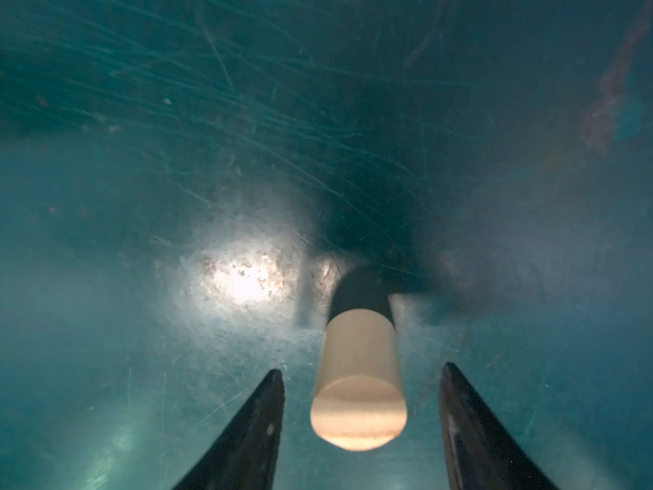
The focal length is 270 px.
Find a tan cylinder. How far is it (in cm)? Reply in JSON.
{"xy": [358, 407], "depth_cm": 8.3}
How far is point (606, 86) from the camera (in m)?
0.079
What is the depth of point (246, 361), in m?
0.117
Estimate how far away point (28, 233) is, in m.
0.097
